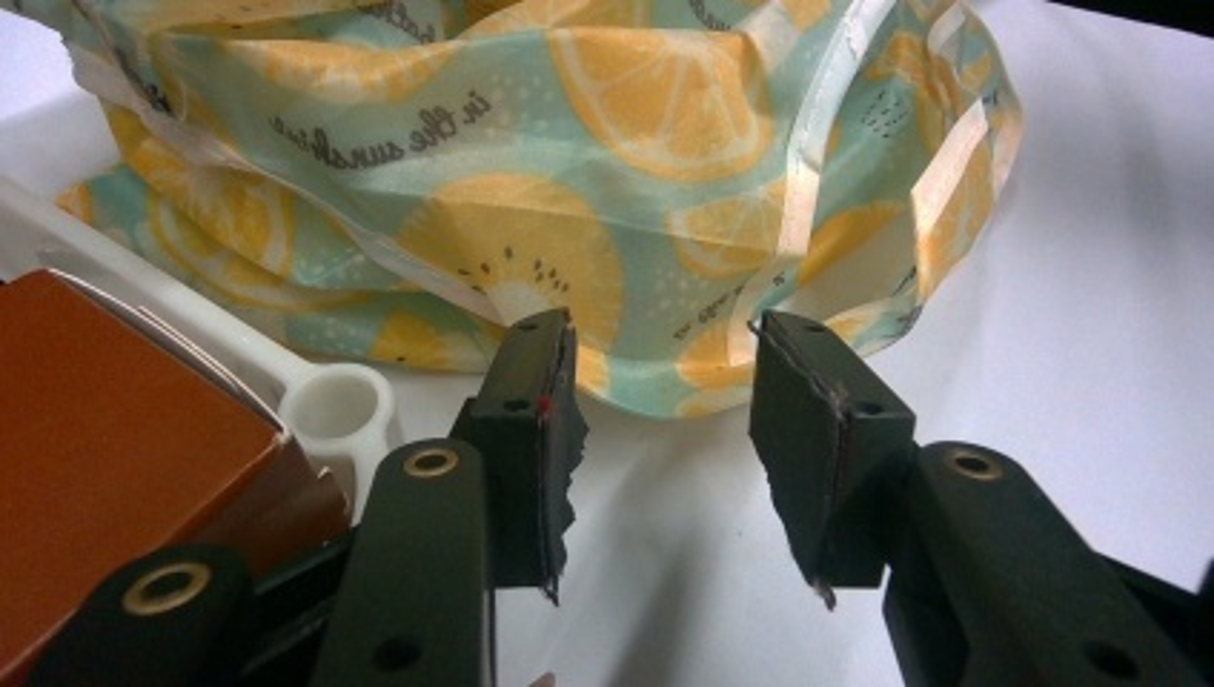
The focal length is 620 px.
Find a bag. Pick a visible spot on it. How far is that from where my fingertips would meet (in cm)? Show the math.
Where the fingertips would meet: pixel (659, 385), depth: about 11.4 cm
Bag: pixel (574, 158), depth: about 10.2 cm
Ahead = object depth - fingertip depth = 10.2 - 11.4 = -1.2 cm
Right of the fingertips: about -1.5 cm
Down from the fingertips: about -3.8 cm
Straight-line distance = sqrt(ahead^2 + right^2 + down^2) = sqrt((-1.2)^2 + (-1.5)^2 + (-3.8)^2) = 4.3 cm
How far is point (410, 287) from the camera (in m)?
0.108
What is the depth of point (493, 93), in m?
0.095
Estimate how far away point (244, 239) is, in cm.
11.1
